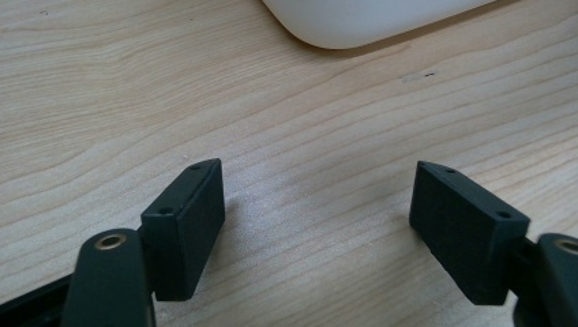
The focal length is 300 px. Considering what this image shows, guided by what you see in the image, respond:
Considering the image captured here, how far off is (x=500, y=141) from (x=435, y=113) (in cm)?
2.8

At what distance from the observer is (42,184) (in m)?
0.111

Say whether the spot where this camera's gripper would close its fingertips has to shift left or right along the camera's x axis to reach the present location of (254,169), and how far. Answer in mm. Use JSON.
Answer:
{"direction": "left", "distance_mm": 23}

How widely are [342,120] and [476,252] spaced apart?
0.076 metres

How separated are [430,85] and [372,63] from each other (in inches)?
1.13

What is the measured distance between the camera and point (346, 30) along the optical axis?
13.3 centimetres

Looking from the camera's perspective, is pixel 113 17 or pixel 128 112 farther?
pixel 113 17

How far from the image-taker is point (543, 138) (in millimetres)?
123

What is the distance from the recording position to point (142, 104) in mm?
131

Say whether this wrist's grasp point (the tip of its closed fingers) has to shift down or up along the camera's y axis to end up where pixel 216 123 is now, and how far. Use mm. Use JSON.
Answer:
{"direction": "up", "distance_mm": 25}

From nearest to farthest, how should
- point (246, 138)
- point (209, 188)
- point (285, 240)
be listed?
point (209, 188), point (285, 240), point (246, 138)

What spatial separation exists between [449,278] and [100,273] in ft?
0.322

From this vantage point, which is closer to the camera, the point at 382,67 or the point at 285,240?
the point at 285,240

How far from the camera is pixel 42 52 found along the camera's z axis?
146 mm

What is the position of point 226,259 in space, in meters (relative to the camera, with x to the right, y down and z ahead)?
(-0.021, 0.032, 0.099)

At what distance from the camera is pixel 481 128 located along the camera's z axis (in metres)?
0.126

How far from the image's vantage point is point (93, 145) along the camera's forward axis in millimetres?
120

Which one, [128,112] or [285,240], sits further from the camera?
[128,112]

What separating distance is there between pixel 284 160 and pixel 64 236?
82 millimetres

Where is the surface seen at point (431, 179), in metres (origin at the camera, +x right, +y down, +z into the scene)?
(0.038, 0.004, 0.080)

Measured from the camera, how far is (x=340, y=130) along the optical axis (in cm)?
12.5

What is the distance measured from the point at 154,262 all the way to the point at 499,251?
0.243ft

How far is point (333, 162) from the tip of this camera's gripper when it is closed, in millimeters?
12

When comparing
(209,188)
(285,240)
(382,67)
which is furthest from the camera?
(382,67)

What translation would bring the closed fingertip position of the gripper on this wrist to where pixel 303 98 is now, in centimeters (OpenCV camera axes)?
(-0.3, -3.7, 2.0)

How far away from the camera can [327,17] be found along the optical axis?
5.05 inches

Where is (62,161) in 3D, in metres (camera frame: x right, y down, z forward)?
(-0.090, -0.001, 0.116)
